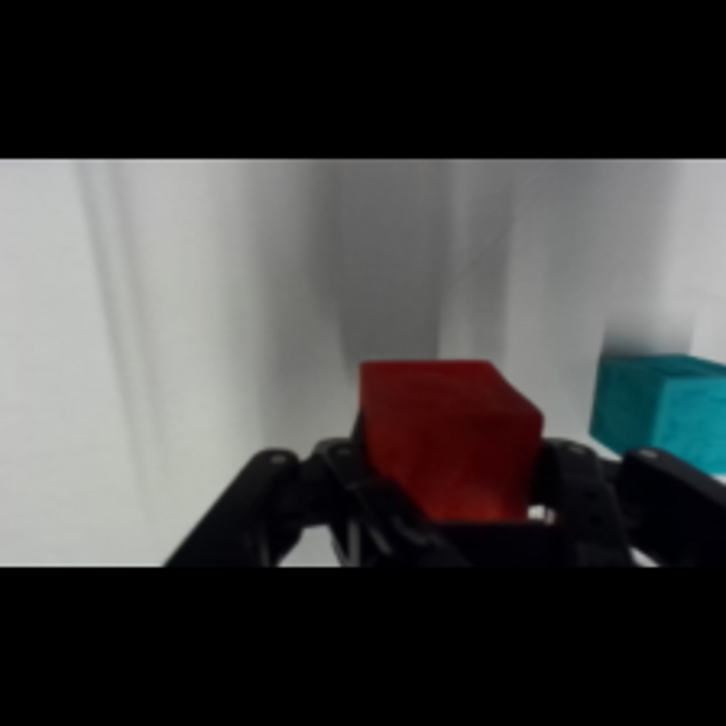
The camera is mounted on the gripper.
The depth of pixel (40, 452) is 9.6 inches.
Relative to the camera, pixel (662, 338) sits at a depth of 9.5 inches.
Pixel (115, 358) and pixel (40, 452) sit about 3.1 inches from each other.
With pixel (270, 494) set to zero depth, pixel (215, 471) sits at 6.0 inches.
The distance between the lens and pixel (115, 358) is 9.1 inches.
